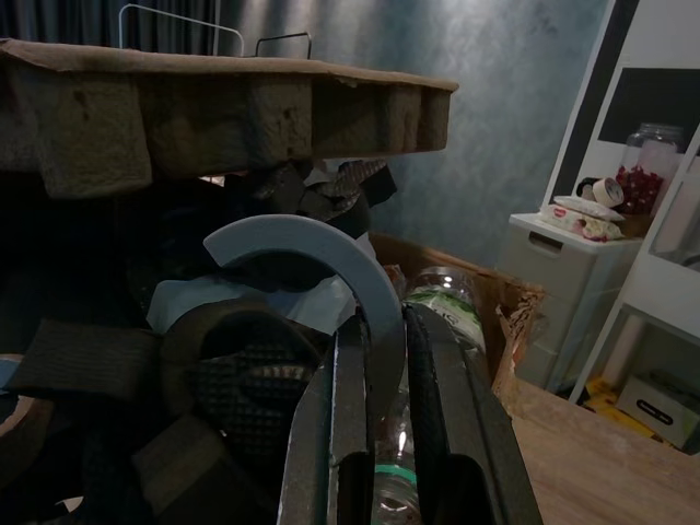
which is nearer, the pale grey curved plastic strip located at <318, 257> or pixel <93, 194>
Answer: The pale grey curved plastic strip located at <318, 257>
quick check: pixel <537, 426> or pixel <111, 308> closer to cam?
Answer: Pixel <111, 308>
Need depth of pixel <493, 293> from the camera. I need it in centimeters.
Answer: 30.8 cm
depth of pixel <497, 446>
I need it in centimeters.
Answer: 6.8 cm
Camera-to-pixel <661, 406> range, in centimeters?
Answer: 120.3 cm
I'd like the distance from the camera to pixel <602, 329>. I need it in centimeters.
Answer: 120.3 cm
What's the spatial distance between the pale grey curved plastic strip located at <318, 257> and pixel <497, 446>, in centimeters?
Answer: 5.4 cm
